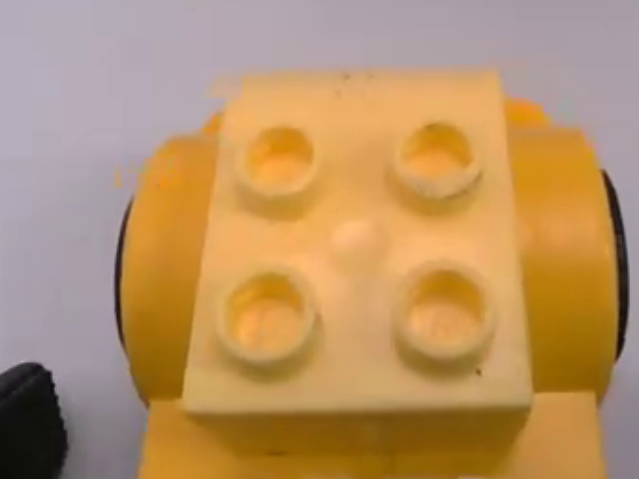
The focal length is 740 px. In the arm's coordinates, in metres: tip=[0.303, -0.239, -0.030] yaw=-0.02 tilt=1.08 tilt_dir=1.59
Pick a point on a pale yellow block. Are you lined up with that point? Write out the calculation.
Pale yellow block: pixel (359, 401)
Where the gripper would land if it went straight down: (412, 400)
Gap right in the picture ≈ -0.003 m
Gap up in the picture ≈ -0.008 m
Picture right, in the arm's axes = (cos(yaw), sin(yaw)) = (cos(-0.02), sin(-0.02)) = (1.000, -0.020)
Picture up, in the arm's axes = (-sin(yaw), cos(yaw)) = (0.020, 1.000)
Move = gap right × picture right + gap up × picture up = -0.003 × (1.000, -0.020) + (-0.008) × (0.020, 1.000) = (-0.003, -0.008) m
Goal = tip + move = (0.303, -0.239) + (-0.003, -0.008) = (0.300, -0.247) m
Length of the move = √((-0.003)² + (-0.008)²) = 0.009 m
Lined up (within 0.02 m)? 0.009 < 0.02, so yes
